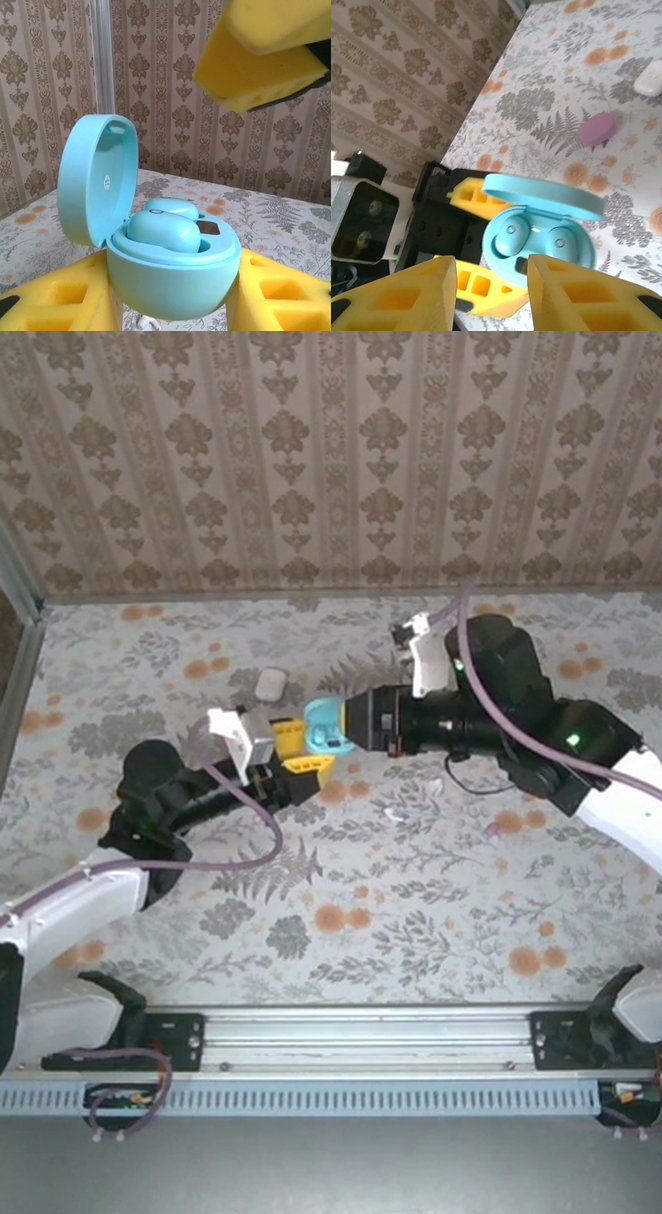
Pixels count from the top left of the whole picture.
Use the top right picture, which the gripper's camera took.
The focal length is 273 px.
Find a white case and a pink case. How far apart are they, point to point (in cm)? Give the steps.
White case: at (655, 76), depth ≈ 40.3 cm
Pink case: at (597, 128), depth ≈ 43.1 cm
Difference across the image ≈ 10.7 cm
Depth difference = 43.1 - 40.3 = 2.8 cm
Distance = sqrt(difference across the image^2 + depth difference^2) = sqrt(10.7^2 + 2.8^2) = 11.1 cm
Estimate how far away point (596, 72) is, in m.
0.500
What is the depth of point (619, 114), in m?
0.439
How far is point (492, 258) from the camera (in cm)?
14.6
